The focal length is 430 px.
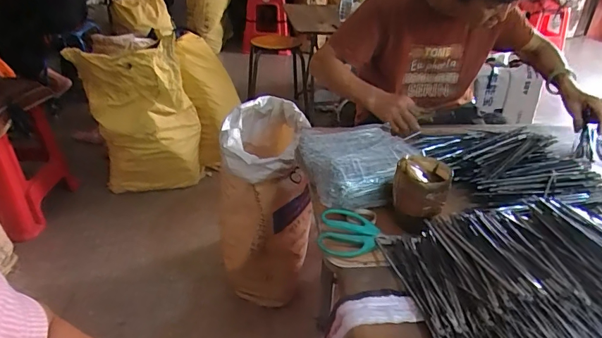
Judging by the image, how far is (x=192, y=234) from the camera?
167.0cm

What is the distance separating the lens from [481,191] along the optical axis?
0.79 metres

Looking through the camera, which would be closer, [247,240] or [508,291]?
[508,291]

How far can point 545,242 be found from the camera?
1.916ft

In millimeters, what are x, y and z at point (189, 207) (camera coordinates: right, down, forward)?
(-479, 165, 1842)

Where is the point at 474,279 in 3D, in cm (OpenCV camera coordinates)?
(22.5, 14.3, 55.5)

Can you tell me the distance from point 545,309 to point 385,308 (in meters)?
0.18

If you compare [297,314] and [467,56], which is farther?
[297,314]

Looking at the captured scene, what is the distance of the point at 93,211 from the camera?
1790 mm

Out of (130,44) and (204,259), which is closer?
(204,259)

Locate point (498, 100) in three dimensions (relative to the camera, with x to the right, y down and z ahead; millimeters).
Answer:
(1171, -408, 2551)

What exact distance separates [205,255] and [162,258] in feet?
0.58

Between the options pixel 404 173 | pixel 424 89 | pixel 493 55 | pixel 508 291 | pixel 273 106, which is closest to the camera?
pixel 508 291

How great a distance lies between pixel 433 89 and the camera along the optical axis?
3.982ft

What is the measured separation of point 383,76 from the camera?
1.13 m

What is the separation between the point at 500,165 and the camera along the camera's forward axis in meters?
0.83

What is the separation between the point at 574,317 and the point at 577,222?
0.16 m

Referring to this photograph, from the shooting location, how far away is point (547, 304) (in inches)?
19.26

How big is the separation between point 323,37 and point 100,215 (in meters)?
1.27

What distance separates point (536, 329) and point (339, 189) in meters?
0.34

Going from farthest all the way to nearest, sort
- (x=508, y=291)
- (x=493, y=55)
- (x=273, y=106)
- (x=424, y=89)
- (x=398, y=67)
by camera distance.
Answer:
1. (x=493, y=55)
2. (x=273, y=106)
3. (x=424, y=89)
4. (x=398, y=67)
5. (x=508, y=291)

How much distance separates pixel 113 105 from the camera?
5.212 feet

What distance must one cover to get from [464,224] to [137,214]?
1.50m
